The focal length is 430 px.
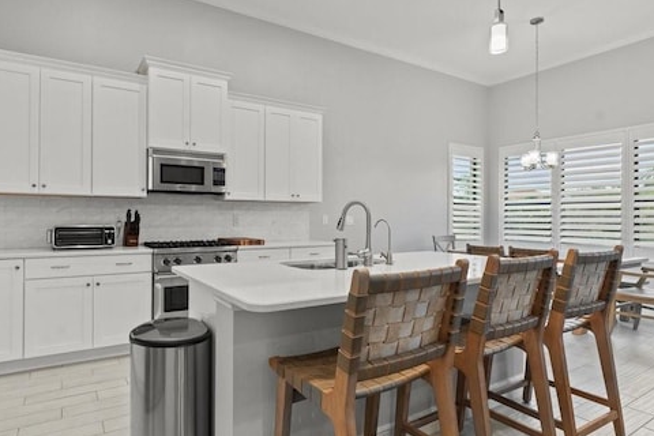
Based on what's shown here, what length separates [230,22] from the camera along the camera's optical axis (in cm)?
480

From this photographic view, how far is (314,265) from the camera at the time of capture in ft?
8.39

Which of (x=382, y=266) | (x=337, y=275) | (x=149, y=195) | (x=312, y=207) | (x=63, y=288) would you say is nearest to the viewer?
(x=337, y=275)

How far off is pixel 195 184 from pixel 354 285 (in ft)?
10.4

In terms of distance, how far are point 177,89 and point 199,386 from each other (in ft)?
9.68

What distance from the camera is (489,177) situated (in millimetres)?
7373

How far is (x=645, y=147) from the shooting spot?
553cm

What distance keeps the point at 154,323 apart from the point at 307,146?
3.21 meters

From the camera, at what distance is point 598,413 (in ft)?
8.73

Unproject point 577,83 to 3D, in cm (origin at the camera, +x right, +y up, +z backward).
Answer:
(347, 186, -620)

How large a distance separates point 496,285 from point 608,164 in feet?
17.2

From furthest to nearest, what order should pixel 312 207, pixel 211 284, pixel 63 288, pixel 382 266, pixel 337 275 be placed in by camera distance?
1. pixel 312 207
2. pixel 63 288
3. pixel 382 266
4. pixel 337 275
5. pixel 211 284

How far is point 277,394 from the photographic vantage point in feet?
5.54

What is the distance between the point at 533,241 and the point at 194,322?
6.00m

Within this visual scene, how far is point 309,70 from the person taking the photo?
5.41m

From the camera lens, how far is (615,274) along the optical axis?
7.63ft

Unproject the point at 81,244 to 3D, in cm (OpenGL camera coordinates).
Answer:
(-203, -22, -348)

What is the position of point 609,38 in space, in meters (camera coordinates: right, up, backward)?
(3.56, 2.25, -5.66)

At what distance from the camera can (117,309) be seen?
3467mm

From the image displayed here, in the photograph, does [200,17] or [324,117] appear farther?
[324,117]

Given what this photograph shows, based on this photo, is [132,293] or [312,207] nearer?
[132,293]

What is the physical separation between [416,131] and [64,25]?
454cm

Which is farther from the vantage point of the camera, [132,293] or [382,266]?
[132,293]
